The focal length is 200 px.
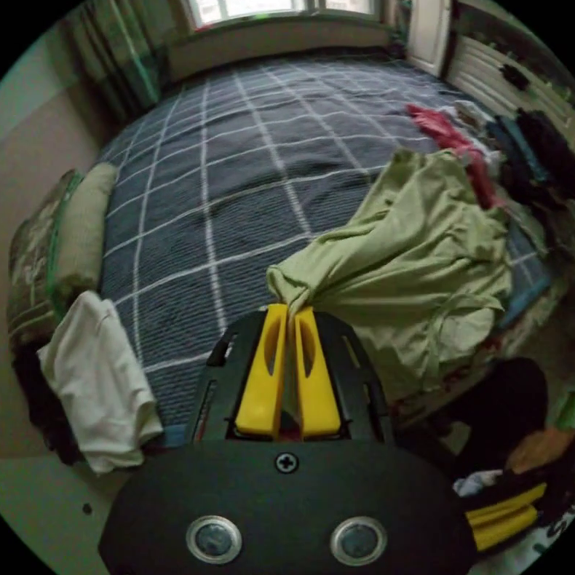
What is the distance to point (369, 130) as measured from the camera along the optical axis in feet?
2.027

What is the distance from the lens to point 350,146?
0.571m

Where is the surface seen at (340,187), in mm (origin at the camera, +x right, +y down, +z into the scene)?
(139, -266, 502)

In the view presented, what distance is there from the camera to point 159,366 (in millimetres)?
366

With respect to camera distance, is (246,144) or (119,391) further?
(246,144)

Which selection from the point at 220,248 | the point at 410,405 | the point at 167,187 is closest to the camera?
the point at 410,405

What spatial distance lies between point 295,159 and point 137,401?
71.5 centimetres

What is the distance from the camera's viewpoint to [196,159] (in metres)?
0.608

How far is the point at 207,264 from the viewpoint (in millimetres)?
444

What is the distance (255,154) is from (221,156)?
0.398 ft

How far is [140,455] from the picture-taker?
27.7cm

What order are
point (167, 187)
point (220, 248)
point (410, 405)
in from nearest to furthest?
point (410, 405) < point (220, 248) < point (167, 187)

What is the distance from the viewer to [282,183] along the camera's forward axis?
51.5 cm

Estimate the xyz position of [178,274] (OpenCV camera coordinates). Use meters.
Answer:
(-0.254, -0.033, 0.445)

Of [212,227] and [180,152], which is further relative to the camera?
[180,152]

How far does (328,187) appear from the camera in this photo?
0.502 meters

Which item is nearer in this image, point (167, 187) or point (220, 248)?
point (220, 248)

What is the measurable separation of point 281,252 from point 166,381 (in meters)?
0.365

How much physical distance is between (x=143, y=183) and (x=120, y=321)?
1.707ft

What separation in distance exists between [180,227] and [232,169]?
0.231 meters

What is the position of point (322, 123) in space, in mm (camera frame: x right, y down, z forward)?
(125, -618, 632)

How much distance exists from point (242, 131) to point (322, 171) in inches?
15.18

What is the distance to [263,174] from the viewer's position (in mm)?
529
